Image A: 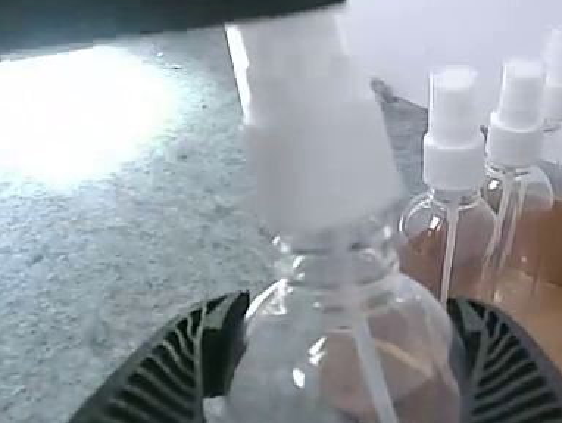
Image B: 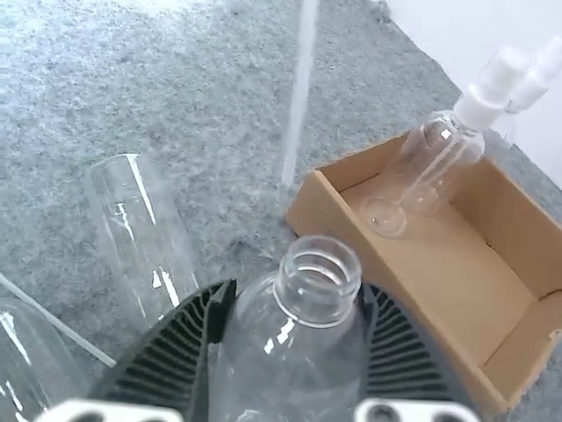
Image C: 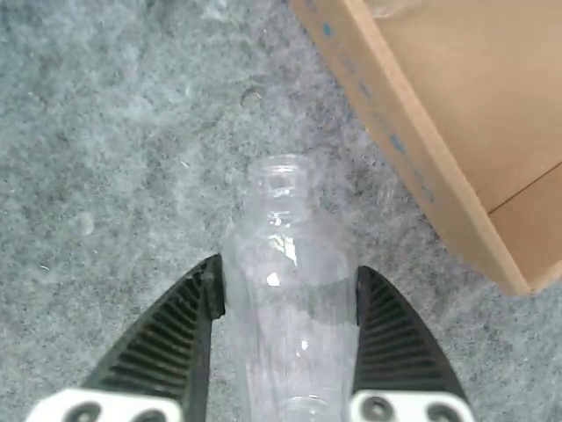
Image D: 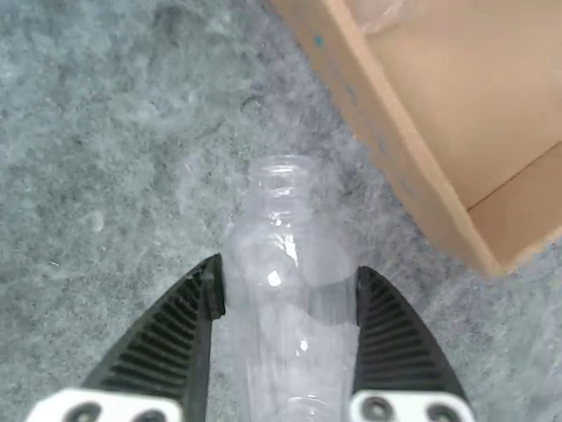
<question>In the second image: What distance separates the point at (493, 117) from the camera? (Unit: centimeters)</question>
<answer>21.2 cm</answer>
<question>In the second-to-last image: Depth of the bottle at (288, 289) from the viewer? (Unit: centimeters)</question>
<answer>14.3 cm</answer>
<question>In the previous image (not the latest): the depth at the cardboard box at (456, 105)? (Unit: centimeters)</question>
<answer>16.9 cm</answer>
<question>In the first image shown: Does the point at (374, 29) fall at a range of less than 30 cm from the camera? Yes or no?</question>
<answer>no</answer>
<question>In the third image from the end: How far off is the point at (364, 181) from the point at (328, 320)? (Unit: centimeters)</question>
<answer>21.7 cm</answer>
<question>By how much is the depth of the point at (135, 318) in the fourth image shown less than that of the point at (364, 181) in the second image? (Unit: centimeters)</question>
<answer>12.8 cm</answer>
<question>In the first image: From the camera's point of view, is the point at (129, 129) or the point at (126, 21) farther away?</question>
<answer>the point at (129, 129)</answer>
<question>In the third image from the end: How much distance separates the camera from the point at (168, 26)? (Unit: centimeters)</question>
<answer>35.1 cm</answer>
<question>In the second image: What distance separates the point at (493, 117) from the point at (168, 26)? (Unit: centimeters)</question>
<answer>28.1 cm</answer>
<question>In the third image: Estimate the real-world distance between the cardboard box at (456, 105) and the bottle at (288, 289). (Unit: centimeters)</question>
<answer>10.6 cm</answer>
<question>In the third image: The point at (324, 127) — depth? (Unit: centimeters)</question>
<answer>16.9 cm</answer>
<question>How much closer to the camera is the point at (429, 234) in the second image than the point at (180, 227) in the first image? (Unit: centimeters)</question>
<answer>9.7 cm</answer>
